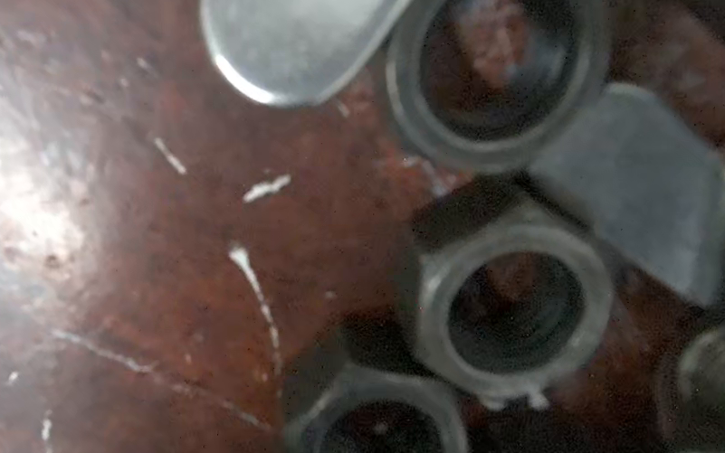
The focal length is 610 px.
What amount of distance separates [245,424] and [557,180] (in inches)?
1.96

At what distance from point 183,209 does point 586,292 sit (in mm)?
46

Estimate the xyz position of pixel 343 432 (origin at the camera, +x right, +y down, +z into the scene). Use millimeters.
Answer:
(-3, 25, 79)

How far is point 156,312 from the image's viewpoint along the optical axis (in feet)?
0.250

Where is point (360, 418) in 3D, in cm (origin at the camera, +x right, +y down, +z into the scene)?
(-0.1, 2.3, 8.1)

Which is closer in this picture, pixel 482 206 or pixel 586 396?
pixel 482 206

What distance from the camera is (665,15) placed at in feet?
0.239

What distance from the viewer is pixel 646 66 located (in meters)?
0.075

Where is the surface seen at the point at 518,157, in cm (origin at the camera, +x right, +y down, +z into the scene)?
(1.4, -0.6, 6.4)

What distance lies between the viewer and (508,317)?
0.079m

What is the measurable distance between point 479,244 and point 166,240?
0.120 feet

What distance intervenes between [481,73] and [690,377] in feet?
0.148

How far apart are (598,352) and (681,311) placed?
11mm

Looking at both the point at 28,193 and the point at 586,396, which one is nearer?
the point at 28,193

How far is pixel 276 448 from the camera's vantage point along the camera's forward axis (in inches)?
3.41

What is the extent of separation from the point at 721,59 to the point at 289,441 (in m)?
0.063

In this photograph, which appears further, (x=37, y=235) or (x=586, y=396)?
(x=586, y=396)

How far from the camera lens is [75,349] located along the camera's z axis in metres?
0.076

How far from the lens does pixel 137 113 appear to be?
67 millimetres

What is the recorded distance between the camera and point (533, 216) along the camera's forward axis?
0.067 m

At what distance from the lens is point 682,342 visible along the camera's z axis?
87 millimetres
